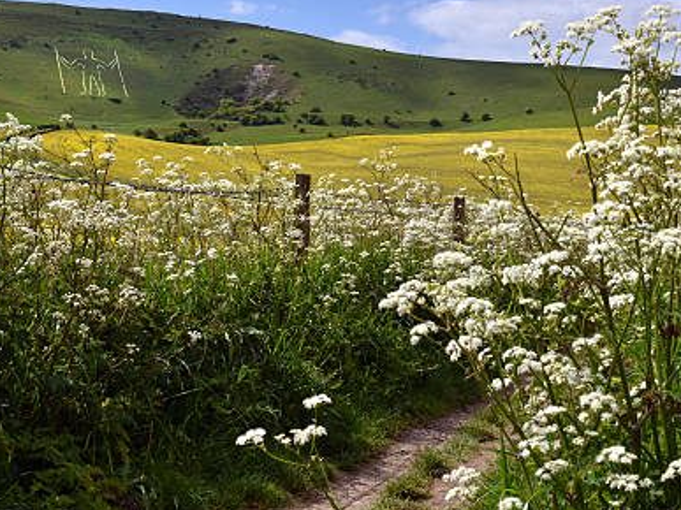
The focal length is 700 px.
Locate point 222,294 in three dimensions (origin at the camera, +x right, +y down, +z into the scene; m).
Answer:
(-1.17, 0.39, 6.94)

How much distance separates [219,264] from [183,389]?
1706 mm

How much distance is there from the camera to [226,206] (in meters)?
9.22

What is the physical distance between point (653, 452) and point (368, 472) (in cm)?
355

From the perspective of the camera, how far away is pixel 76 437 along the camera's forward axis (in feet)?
16.4

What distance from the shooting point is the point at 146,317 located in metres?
5.90

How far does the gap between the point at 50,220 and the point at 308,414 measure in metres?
2.98

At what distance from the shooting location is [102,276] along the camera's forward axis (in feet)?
19.4

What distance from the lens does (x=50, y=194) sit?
6.40m

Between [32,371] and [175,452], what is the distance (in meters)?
1.39

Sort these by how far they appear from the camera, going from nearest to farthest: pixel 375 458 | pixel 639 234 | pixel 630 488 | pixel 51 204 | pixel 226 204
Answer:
1. pixel 630 488
2. pixel 639 234
3. pixel 51 204
4. pixel 375 458
5. pixel 226 204

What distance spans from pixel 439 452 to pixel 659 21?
4.46 meters

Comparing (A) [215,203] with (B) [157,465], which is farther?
(A) [215,203]

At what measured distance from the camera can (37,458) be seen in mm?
4774

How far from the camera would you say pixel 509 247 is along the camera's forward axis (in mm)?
7903

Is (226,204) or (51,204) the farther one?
(226,204)

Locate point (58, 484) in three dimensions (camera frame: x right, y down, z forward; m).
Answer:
(-1.87, 1.52, 4.70)

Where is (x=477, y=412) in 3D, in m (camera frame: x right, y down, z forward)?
(1.61, 1.84, 8.21)

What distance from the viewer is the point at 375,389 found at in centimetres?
790

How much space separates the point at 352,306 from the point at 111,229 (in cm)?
350

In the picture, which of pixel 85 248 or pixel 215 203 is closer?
pixel 85 248

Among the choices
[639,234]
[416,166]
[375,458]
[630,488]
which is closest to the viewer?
[630,488]

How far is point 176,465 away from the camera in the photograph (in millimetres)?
5602
